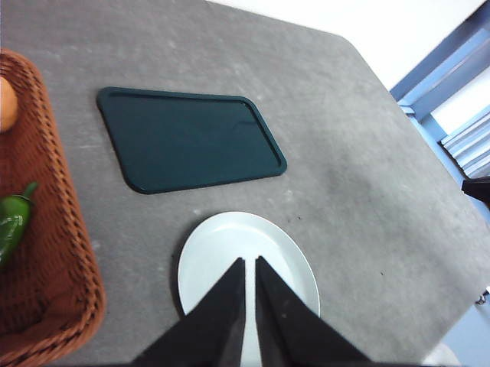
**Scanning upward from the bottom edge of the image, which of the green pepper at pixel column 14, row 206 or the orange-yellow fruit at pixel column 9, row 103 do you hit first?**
the green pepper

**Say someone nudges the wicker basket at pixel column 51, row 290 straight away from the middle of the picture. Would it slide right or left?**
left

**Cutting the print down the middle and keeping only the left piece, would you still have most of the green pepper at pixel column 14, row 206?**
yes

